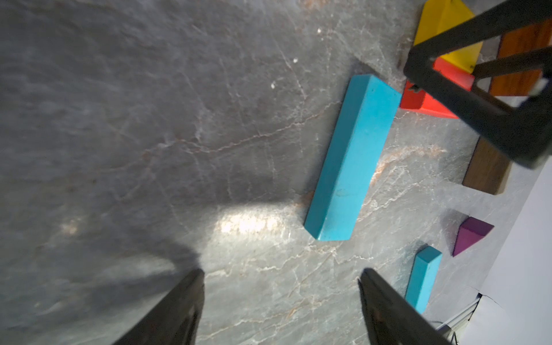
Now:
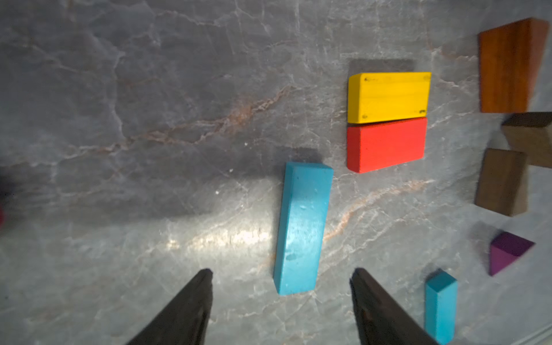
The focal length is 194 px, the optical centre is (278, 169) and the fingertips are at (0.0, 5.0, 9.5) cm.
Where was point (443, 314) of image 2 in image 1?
[426, 285]
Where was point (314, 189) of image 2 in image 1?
[381, 111]
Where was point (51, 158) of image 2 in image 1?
out of view
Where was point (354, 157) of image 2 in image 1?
[415, 95]
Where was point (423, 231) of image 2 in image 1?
[427, 201]
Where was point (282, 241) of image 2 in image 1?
[334, 173]
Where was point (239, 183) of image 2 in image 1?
[299, 84]
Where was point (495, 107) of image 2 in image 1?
[504, 93]
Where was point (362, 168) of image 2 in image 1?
[420, 107]
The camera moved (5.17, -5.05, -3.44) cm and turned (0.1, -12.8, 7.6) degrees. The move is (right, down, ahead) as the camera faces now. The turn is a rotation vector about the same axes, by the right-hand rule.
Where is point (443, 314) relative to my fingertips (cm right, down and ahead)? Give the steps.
In image 1: (426, 285)
Lens distortion: small
Without the rotation = (426, 285) rotated by (-0.1, 12.8, -7.6) degrees = (530, 286)
Disparity in x = 530 - 443 = 87 px
Pixels from centre = 530 - 278 = 252 px
Depth = (focal length × move right - pixels from centre × move ahead) / disparity = (194 × 5.17 - 252 × (-3.44)) / 87 = (1002.98 - (-866.88)) / 87 = 1869.86 / 87 = 21.5 cm
Right of the camera ≈ 18.4 cm
Down from the camera ≈ 15.0 cm
Offset = (right, down, depth) - fingertips = (18.4, 15.0, 21.5) - (0.0, 5.0, 9.5) = (18.4, 10.0, 12.0) cm
Between the fingers? no
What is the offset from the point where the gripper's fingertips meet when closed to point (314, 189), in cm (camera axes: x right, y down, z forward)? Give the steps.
In image 1: (381, 111)
Lens distortion: small
Without the rotation = (381, 111) rotated by (-0.1, 12.8, -7.6) degrees = (434, 84)
Disparity in x = 434 - 314 = 120 px
Pixels from centre = 434 - 278 = 156 px
Depth = (focal length × move right - pixels from centre × move ahead) / disparity = (194 × 5.17 - 156 × (-3.44)) / 120 = (1002.98 - (-536.64)) / 120 = 1539.62 / 120 = 12.8 cm
Right of the camera = (x - centre x) × depth / focal length = (314 - 278) × 12.8 / 194 = 2.4 cm
Down from the camera = (y - centre y) × depth / focal length = (189 - 169) × 12.8 / 194 = 1.3 cm
Offset = (right, down, depth) - fingertips = (2.4, 1.3, 12.8) - (0.0, 5.0, 9.5) = (2.4, -3.7, 3.3) cm
Between the fingers? no
